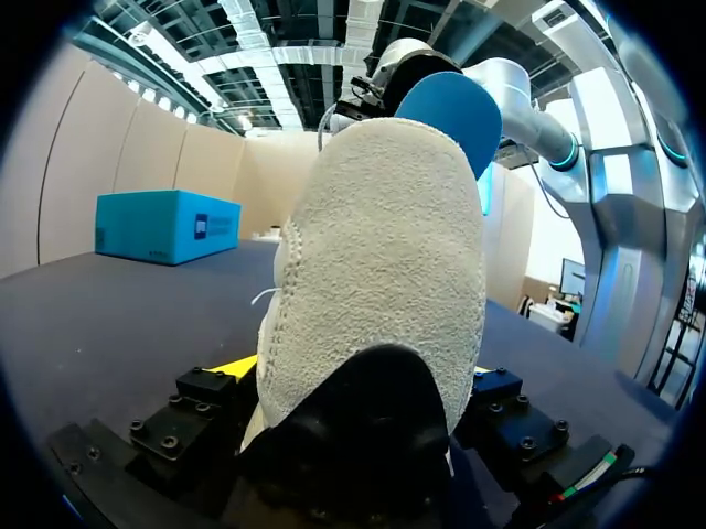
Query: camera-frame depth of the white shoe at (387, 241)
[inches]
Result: Close to 2.3 inches.
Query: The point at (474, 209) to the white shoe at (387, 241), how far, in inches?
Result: It's about 1.2 inches.
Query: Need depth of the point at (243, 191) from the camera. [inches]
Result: I'd estimate 91.7 inches.
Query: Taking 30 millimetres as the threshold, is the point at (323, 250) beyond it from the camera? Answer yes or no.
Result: yes
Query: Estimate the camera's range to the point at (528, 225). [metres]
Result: About 2.285 metres from the camera.
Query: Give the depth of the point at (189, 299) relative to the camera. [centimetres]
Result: I'd estimate 22.4 centimetres.
